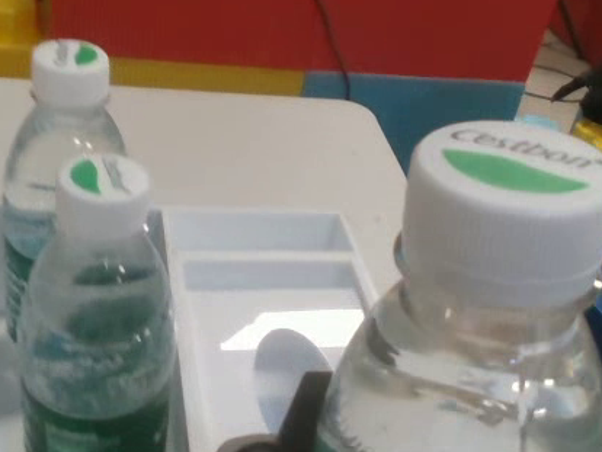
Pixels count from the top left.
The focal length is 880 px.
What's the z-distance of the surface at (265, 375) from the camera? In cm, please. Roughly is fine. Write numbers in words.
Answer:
forty-two centimetres
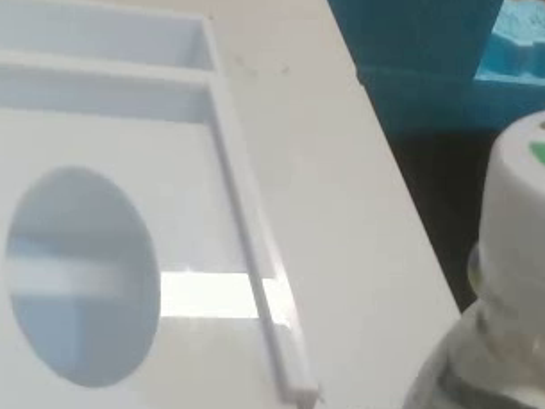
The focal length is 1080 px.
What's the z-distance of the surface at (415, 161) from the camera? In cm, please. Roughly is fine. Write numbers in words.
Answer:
one hundred thirteen centimetres
